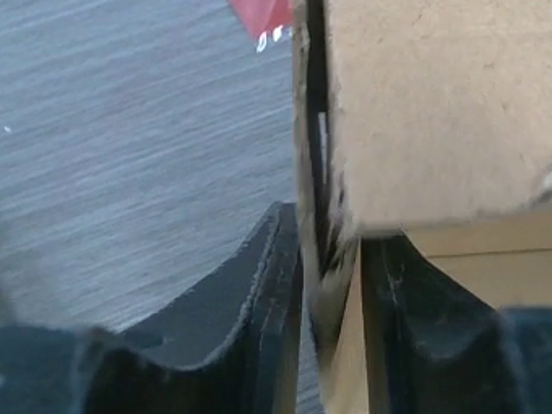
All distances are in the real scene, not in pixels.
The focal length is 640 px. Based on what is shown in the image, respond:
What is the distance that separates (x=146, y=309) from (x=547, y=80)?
8.23 inches

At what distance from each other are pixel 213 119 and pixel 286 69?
42mm

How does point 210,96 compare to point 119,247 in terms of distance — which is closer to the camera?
point 119,247

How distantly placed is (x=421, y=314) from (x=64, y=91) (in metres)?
0.26

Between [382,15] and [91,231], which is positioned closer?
[382,15]

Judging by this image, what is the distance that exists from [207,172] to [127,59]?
0.239 ft

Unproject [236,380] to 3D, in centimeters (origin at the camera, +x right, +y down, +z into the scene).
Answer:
(-0.4, 1.8, 7.0)

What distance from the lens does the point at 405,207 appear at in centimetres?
8.1

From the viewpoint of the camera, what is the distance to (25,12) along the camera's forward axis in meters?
0.32

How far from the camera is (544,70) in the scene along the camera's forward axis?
3.35 inches

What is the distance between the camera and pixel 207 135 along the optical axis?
0.29m

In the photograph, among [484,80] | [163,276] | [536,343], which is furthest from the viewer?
[163,276]

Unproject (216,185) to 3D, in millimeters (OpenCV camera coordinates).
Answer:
(-25, -10, 280)

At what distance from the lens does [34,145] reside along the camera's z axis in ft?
0.97

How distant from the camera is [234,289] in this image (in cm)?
9.8

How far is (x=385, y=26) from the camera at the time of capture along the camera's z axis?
9.2 cm

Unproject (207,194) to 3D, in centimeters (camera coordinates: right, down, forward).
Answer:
(-2.9, -0.6, 27.9)

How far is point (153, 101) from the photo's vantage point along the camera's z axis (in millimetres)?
297

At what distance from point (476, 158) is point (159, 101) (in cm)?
23.3

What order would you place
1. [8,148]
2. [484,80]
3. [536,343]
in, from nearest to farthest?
[536,343] < [484,80] < [8,148]

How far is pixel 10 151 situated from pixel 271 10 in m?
0.14

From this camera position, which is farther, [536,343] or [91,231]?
[91,231]

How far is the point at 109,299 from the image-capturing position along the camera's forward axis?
0.27 m
